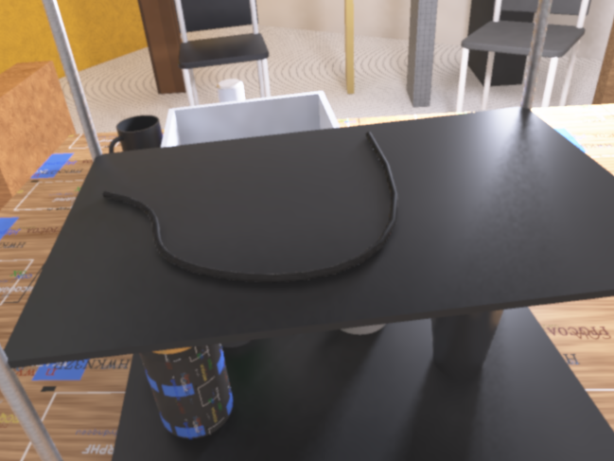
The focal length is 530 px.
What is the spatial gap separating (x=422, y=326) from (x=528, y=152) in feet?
0.801

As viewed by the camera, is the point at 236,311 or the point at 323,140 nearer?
the point at 236,311

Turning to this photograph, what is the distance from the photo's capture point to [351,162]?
0.535 meters

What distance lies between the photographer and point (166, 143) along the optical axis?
87.9 centimetres

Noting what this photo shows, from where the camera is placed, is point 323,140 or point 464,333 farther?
point 323,140

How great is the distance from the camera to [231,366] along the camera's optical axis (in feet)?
2.029

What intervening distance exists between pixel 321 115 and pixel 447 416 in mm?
641

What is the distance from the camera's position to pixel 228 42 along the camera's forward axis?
271.9cm

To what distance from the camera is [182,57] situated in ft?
8.364

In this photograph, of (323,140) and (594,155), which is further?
(594,155)

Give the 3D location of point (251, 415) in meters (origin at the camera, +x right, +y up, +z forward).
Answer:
(-0.060, -0.197, 0.562)

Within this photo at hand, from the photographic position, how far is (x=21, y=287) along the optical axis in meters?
0.774

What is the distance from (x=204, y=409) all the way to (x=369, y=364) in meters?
0.197

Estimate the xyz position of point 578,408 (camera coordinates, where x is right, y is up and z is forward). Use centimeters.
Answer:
(27.6, -18.1, 55.2)

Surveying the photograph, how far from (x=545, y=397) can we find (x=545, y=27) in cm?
38.7

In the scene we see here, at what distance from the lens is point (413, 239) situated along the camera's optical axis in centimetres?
42.1

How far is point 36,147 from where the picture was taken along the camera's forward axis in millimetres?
2003
